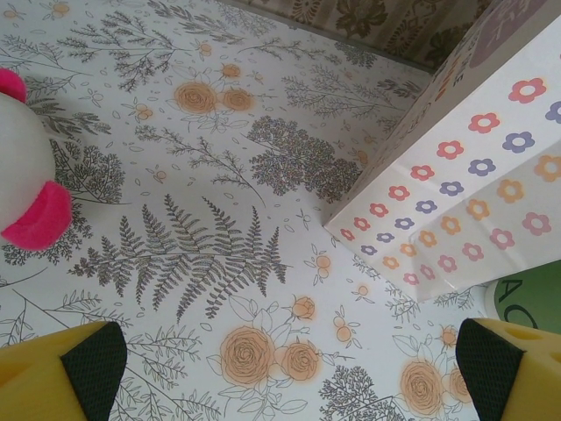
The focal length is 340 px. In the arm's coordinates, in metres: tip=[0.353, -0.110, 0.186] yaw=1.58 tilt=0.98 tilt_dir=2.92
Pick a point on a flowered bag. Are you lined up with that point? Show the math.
Flowered bag: pixel (472, 176)
Where the gripper would land, going straight down: (211, 371)
Error right in the image ≈ 0.130 m
Error up in the image ≈ 0.101 m
Image right, in the arm's axes = (cos(yaw), sin(yaw)) = (cos(1.58), sin(1.58)) = (-0.009, 1.000)
Image up, in the arm's axes = (-sin(yaw), cos(yaw)) = (-1.000, -0.009)
Move = error right × image right + error up × image up = 0.130 × (-0.009, 1.000) + 0.101 × (-1.000, -0.009) = (-0.102, 0.129) m
Target = tip + move = (0.353, -0.110) + (-0.102, 0.129) = (0.251, 0.019) m
Length of the move = √((-0.102)² + 0.129²) = 0.164 m
Lined up (within 0.02 m)? 0.164 ≥ 0.02, so no
